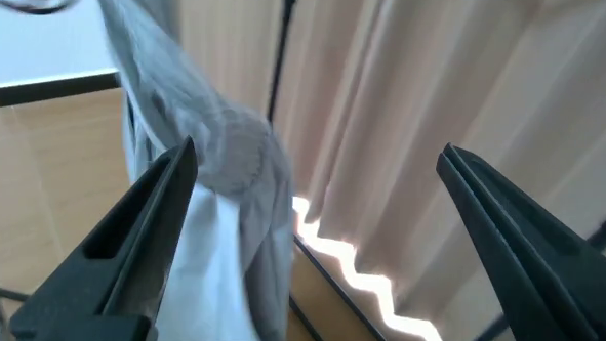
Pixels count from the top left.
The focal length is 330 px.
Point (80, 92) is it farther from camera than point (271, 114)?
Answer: Yes.
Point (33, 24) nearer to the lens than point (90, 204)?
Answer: No.
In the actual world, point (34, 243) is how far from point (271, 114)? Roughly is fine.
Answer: 0.9 m.
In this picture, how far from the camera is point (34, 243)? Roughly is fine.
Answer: 1.1 m.
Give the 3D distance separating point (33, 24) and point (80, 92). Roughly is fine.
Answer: 0.4 m.
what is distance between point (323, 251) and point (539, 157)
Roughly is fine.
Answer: 0.8 m.
